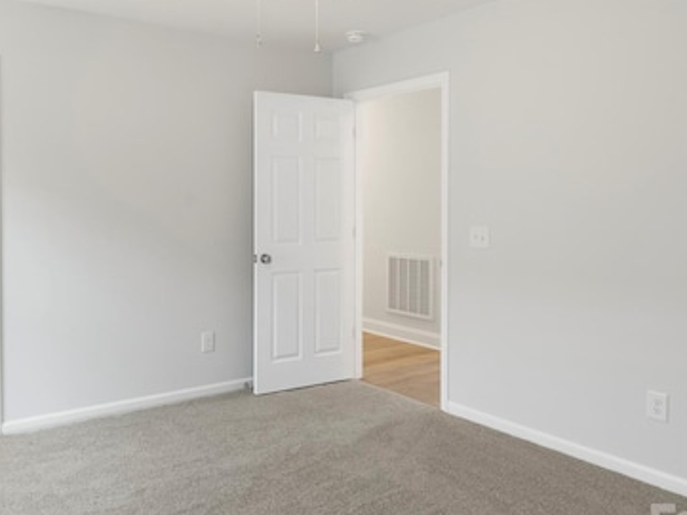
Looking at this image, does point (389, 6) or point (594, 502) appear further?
point (389, 6)

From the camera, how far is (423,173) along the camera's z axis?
6007 millimetres

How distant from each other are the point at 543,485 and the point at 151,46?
10.5ft

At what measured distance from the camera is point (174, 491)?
2.79 meters

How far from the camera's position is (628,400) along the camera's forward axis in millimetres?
3288

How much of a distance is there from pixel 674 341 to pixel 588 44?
1.46 metres

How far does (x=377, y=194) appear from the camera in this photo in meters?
6.44

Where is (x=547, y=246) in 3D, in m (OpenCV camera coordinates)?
(1.05, -0.07, 3.54)

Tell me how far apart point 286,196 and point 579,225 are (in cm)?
180

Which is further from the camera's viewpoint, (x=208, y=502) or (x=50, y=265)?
(x=50, y=265)

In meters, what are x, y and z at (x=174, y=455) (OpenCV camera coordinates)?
(-0.87, 1.01, 3.17)

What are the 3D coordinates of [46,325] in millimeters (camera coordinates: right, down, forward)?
(-1707, 401, 3401)

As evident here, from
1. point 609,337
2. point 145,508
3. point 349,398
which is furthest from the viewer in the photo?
point 349,398

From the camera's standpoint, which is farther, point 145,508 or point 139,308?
point 139,308

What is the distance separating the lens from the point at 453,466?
3255 millimetres

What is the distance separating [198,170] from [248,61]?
2.86ft

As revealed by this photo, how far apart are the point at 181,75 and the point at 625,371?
297 centimetres

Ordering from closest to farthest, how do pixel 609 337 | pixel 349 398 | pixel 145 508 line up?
pixel 145 508
pixel 609 337
pixel 349 398

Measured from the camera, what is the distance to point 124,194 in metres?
3.65

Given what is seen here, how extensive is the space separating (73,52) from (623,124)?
2942mm

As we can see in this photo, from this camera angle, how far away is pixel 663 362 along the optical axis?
10.4 feet

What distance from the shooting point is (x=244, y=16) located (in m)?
3.63

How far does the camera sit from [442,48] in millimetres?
3921
